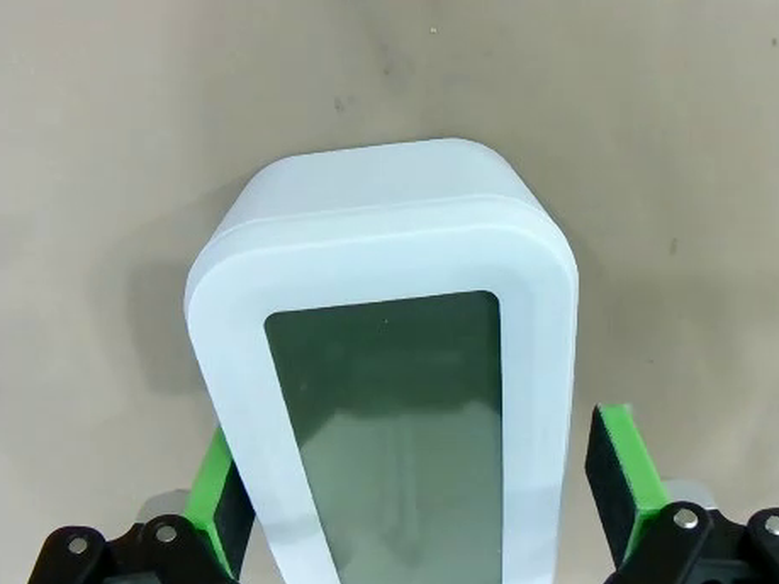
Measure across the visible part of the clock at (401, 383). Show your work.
Real size ≈ 6.7 cm
Endpoints: (209, 388), (571, 379)
Size in the image = √((571 - 209)² + (388 - 379)²) = 362 px
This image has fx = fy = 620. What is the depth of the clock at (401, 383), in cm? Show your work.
Distance from the camera = focal length · real size / size in the image = 620 · 6.7 / 362 = 11.5 cm
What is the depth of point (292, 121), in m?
0.133
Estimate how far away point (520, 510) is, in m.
0.129
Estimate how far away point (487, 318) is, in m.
0.105
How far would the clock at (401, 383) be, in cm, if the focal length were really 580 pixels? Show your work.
Distance from the camera = focal length · real size / size in the image = 580 · 6.7 / 362 = 10.7 cm
